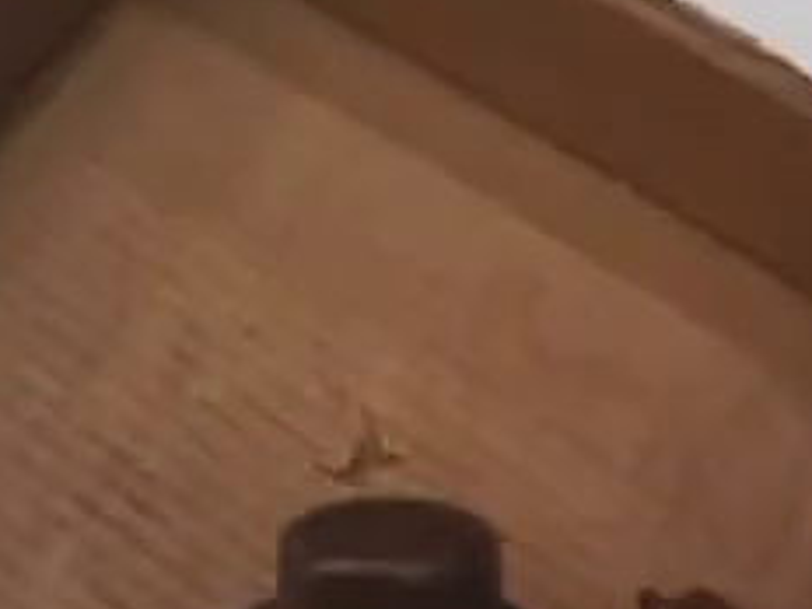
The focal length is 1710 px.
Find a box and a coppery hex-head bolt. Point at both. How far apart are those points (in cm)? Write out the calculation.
Box: at (215, 180), depth ≈ 25.9 cm
Coppery hex-head bolt: at (376, 568), depth ≈ 10.9 cm
Gap in the image plane ≈ 4.3 cm
Depth gap = 25.9 - 10.9 = 15.0 cm
Total distance = sqrt(gap in the image plane^2 + depth gap^2) = sqrt(4.3^2 + 15.0^2) = 15.6 cm
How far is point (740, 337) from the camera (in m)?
0.246
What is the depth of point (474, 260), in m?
0.252
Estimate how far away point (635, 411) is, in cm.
24.3
